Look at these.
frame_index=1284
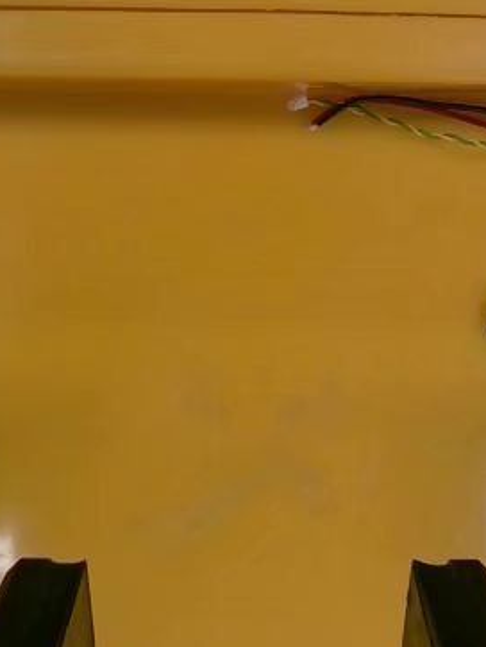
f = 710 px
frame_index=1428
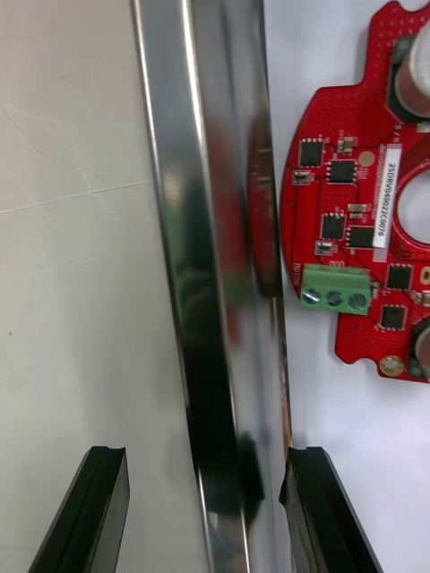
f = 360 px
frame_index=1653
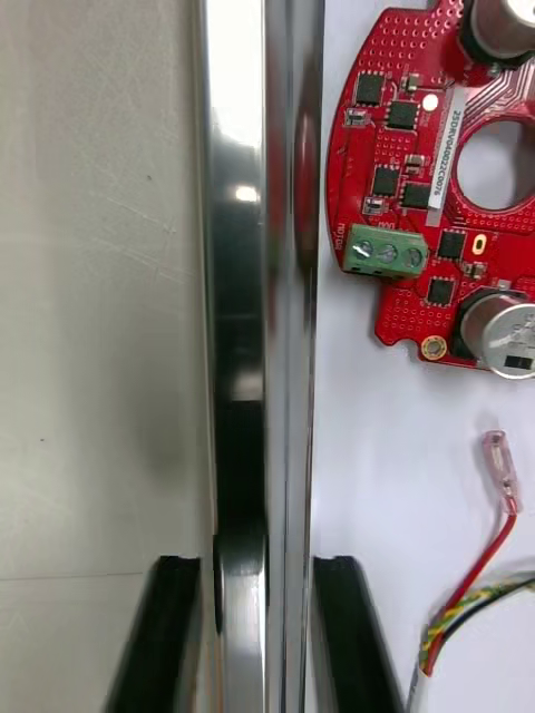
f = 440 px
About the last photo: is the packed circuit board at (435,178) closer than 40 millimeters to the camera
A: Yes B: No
B
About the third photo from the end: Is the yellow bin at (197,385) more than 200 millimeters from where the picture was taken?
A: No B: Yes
B
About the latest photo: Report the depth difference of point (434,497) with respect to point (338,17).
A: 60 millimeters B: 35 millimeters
B
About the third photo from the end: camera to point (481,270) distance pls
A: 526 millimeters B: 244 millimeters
B
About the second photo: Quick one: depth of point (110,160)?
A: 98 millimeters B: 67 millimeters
A
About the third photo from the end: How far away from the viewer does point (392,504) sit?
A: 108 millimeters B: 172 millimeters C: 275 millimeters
C
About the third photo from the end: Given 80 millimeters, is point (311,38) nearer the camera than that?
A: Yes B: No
B
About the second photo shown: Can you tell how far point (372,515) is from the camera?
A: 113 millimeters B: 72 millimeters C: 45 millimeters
A
